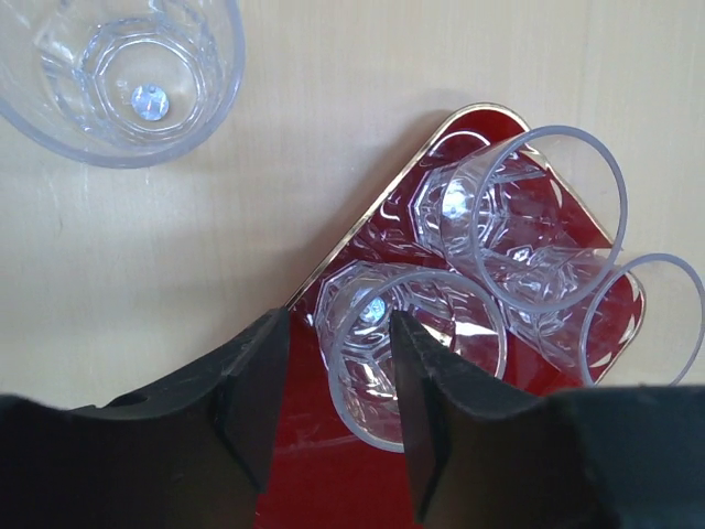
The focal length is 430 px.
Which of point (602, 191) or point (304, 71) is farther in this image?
point (602, 191)

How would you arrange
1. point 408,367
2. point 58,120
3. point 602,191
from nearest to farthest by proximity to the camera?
point 408,367 → point 58,120 → point 602,191

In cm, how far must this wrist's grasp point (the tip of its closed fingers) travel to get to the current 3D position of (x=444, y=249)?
6.9

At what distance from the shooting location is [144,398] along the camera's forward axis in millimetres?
75

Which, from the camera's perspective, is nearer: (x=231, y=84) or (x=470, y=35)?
(x=231, y=84)

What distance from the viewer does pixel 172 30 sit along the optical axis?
166 millimetres

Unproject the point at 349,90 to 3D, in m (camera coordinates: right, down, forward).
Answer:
(-0.003, -0.079, 0.189)

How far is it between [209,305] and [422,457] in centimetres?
12.5

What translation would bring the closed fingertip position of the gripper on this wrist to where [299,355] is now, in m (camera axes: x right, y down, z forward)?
(-0.021, 0.023, 0.053)

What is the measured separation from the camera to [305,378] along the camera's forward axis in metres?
0.206

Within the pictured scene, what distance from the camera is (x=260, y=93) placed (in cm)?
17.9

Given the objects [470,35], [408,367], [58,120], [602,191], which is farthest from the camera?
[602,191]

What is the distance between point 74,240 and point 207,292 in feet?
0.181

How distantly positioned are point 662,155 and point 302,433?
0.251 meters

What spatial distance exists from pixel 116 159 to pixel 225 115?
46mm

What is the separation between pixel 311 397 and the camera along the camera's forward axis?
0.684 ft

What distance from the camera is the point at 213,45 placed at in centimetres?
17.1

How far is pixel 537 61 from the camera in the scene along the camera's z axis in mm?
211

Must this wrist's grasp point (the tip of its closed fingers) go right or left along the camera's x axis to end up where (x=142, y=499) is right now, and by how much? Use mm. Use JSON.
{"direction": "left", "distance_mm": 30}

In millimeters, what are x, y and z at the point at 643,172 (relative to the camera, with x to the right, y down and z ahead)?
(164, -56, 243)

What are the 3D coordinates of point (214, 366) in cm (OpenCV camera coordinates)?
(-3.5, 2.4, 10.6)

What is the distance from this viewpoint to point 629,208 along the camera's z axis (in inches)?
9.63

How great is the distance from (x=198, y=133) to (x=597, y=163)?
0.204m

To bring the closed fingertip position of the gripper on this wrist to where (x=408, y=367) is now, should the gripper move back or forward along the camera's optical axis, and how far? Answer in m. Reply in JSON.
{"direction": "back", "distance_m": 0.035}

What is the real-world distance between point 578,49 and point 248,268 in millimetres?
197

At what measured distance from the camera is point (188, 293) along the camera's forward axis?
18.6 cm
